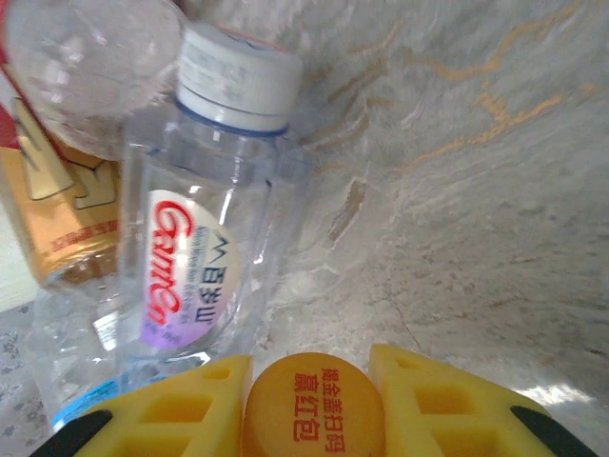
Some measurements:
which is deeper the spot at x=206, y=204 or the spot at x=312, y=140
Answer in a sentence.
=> The more distant is the spot at x=312, y=140.
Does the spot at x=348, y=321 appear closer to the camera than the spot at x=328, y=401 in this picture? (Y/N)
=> N
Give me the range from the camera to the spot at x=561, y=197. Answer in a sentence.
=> That's 8.0 cm.
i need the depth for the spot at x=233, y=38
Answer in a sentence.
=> Its depth is about 9.3 cm.
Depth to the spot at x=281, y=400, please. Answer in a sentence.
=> Its depth is about 7.4 cm.
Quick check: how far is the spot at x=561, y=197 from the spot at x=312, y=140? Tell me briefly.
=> Roughly 7.3 cm.
